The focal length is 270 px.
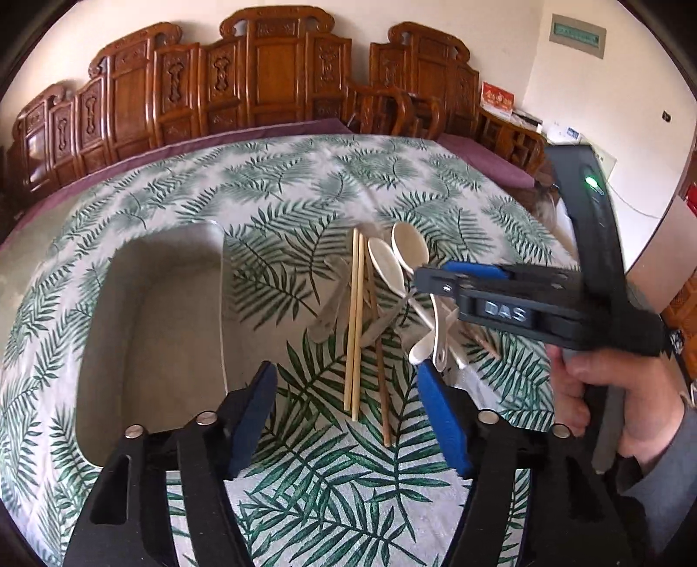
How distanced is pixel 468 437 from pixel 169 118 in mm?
1374

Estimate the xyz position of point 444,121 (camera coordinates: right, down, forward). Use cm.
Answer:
(30.5, -55.8, 67.9)

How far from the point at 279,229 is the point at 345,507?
0.940 feet

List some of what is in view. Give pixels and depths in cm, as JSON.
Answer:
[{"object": "side cabinet", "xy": [514, 127], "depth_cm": 97.7}, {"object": "grey rectangular tray", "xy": [160, 332], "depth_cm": 19.7}, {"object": "leaf-print tablecloth", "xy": [392, 175], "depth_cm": 44.4}]

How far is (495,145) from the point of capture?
3.735ft

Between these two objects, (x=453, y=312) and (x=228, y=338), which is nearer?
(x=228, y=338)

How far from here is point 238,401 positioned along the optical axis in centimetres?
8.3

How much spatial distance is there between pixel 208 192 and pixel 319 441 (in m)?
0.38

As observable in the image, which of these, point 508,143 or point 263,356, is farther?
point 508,143

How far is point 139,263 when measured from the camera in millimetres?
207

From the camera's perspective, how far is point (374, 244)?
26.9 centimetres

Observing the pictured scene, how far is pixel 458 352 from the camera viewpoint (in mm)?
211

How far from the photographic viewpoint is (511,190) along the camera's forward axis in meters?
0.93

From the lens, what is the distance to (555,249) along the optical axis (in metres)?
0.37

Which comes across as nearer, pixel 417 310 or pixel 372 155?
pixel 417 310

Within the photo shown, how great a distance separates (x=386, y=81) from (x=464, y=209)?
1.10 m

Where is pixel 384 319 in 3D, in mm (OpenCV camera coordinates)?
(32, 20, 232)

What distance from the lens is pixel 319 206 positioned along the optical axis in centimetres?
34.4
